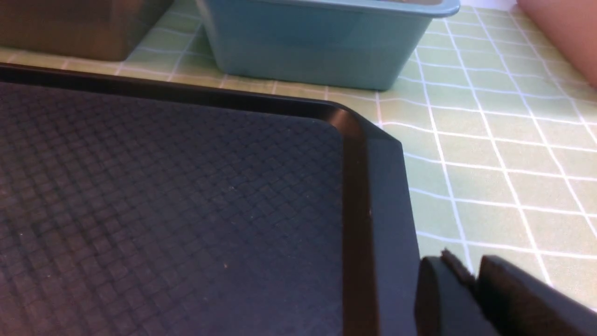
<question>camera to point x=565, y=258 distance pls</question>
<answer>~11.0 inches</answer>
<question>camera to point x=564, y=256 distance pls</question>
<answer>~11.0 inches</answer>
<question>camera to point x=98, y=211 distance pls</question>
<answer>~10.7 inches</answer>
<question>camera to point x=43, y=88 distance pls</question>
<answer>~14.2 inches</answer>
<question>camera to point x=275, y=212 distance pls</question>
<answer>~11.2 inches</answer>
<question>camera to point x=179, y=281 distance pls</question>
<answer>~9.5 inches</answer>
